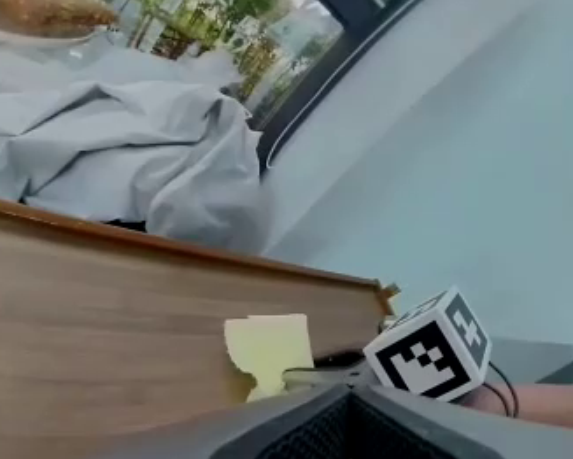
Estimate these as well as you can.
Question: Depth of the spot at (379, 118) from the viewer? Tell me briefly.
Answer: Depth: 447 mm.

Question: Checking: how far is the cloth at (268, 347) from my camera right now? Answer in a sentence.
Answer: It's 257 mm away.

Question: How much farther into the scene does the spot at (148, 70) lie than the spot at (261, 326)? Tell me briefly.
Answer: About 388 mm further away.

